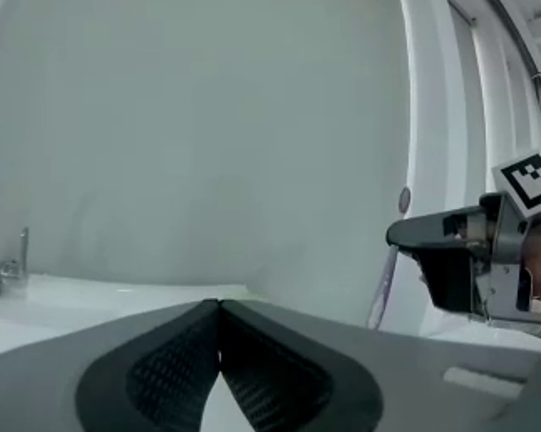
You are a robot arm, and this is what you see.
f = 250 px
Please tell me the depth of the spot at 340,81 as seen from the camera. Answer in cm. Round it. 83cm
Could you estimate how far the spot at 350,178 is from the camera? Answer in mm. 882mm
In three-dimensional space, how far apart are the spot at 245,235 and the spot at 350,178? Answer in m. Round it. 0.44m
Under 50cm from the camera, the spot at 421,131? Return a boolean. false
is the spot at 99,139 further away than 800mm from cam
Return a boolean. false
